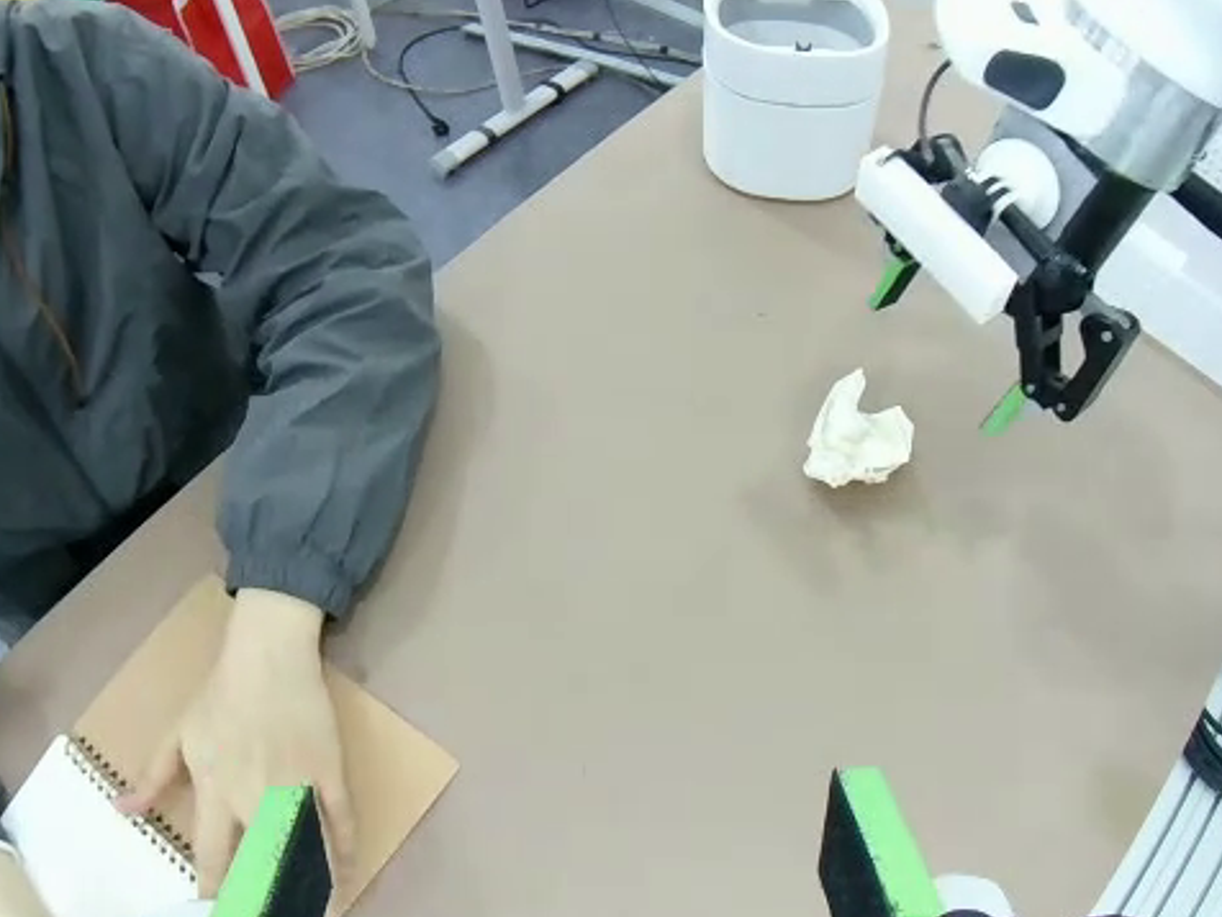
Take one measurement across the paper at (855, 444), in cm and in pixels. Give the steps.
True size ≈ 5.9 cm
Edges: (819, 408), (888, 477)
Size in the image = √((888 - 819)² + (477 - 408)²) = 98 px
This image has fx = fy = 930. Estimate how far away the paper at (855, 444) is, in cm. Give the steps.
Distance = focal length × true size / size in the image = 930 × 5.9 / 98 = 56.0 cm
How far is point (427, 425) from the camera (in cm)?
55.9
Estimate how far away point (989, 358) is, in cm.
57.7
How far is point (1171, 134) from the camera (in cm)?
27.5
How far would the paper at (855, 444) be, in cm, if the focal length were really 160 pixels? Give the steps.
Distance = focal length × true size / size in the image = 160 × 5.9 / 98 = 9.6 cm
